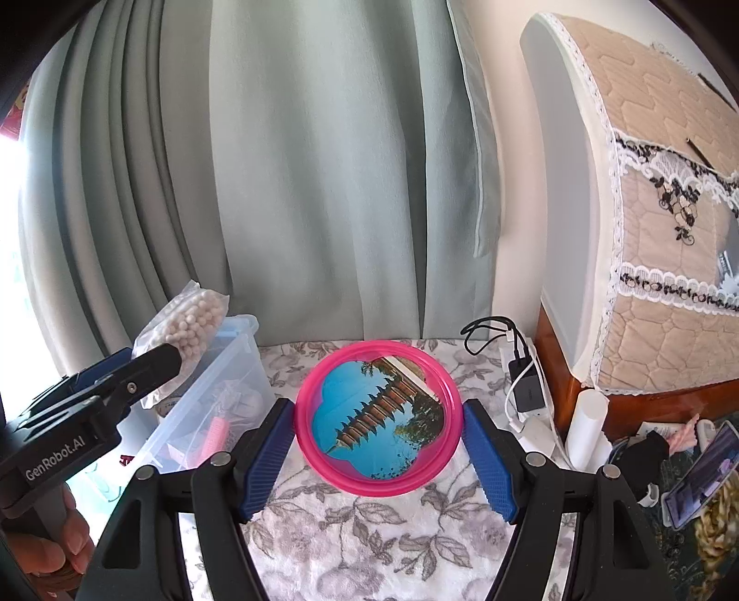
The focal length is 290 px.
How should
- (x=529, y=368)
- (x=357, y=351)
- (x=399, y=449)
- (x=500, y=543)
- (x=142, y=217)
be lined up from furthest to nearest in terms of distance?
(x=142, y=217), (x=529, y=368), (x=500, y=543), (x=357, y=351), (x=399, y=449)

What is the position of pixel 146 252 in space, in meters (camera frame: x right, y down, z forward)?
(-0.455, -0.146, 0.417)

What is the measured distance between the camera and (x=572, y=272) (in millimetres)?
283

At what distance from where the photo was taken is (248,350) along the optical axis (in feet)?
1.177

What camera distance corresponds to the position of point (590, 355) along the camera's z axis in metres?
0.268

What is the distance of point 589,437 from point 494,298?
31.5cm

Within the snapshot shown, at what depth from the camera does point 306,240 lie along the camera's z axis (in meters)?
0.468

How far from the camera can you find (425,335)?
0.547 meters

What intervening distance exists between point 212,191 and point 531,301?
644 millimetres

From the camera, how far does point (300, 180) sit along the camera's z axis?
40.9 centimetres

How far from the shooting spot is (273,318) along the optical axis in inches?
22.63

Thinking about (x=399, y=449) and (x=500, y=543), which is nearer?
(x=399, y=449)

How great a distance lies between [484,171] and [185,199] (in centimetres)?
54.5

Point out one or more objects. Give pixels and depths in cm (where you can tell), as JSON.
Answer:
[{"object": "clear plastic container", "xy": [221, 383]}, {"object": "black charger", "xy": [527, 393], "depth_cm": 33.4}, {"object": "round pink-rimmed mirror", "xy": [379, 418]}, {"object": "quilted lace-edged cover", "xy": [660, 230]}]

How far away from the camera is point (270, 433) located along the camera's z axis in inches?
3.47

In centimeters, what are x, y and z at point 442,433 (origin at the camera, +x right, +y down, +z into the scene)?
(2.7, 4.3, 10.7)

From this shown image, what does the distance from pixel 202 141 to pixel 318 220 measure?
0.295 meters

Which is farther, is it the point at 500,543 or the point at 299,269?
the point at 299,269
